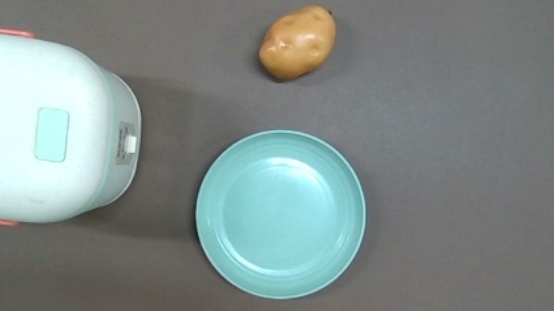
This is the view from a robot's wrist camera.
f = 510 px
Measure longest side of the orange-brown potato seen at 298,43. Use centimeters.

9.2

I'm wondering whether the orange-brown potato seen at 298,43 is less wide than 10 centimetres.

yes

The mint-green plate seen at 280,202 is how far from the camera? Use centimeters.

61.6

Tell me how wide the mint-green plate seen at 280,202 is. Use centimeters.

19.7

